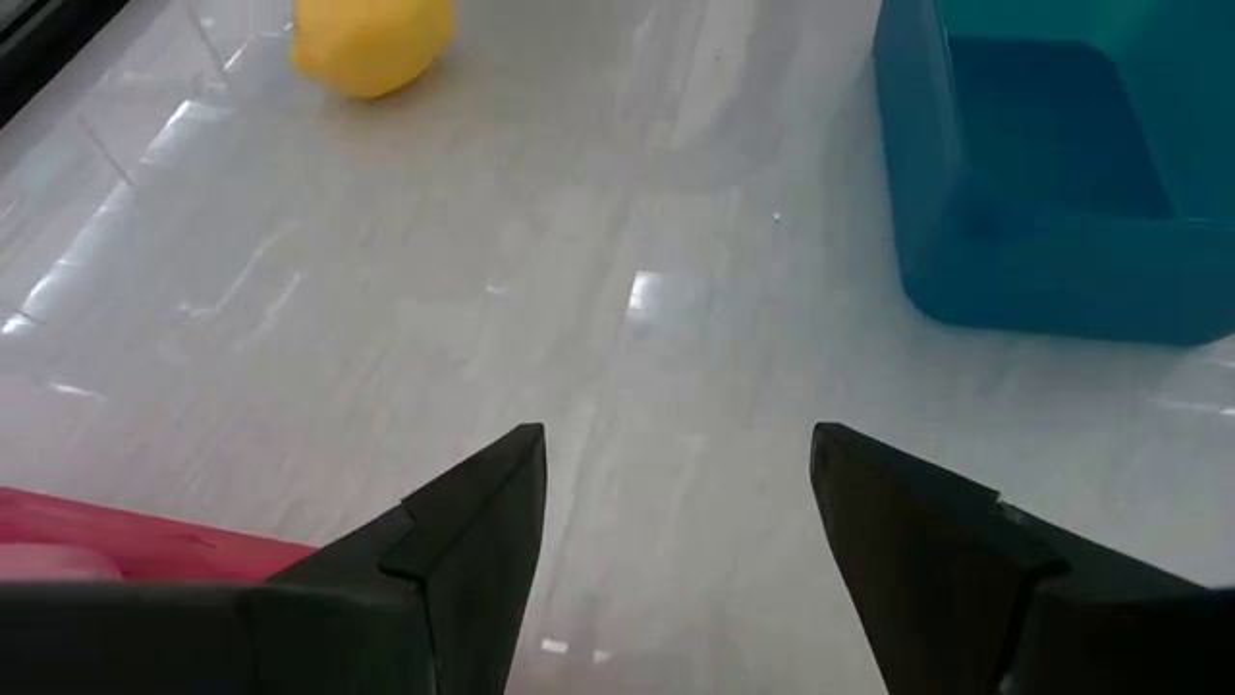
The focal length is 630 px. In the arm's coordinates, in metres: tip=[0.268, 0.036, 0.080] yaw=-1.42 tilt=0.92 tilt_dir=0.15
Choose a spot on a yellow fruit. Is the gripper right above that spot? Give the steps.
Yellow fruit: pixel (367, 41)
Going straight down, the gripper lands at: (656, 579)
Offset right in the image ≈ -0.113 m
Offset up in the image ≈ 0.198 m
Image right, in the arm's axes = (cos(yaw), sin(yaw)) = (cos(-1.42), sin(-1.42)) = (0.150, -0.989)
Image up, in the arm's axes = (-sin(yaw), cos(yaw)) = (0.989, 0.150)
Move = offset right × image right + offset up × image up = -0.113 × (0.150, -0.989) + 0.198 × (0.989, 0.150) = (0.179, 0.141) m
Goal = tip + move = (0.268, 0.036) + (0.179, 0.141) = (0.447, 0.177) m
Length of the move = √(0.179² + 0.141²) = 0.228 m
Lined up (within 0.02 m)? 0.228 ≥ 0.02, so no
